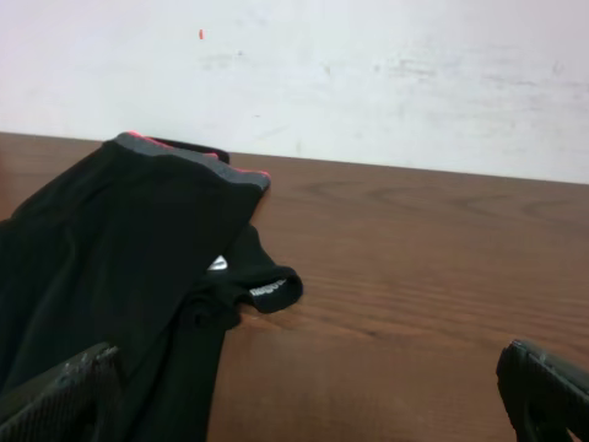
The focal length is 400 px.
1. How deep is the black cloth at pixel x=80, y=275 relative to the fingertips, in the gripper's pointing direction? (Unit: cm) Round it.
19
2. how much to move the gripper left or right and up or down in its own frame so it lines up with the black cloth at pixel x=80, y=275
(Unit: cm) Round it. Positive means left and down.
(+18, +10)
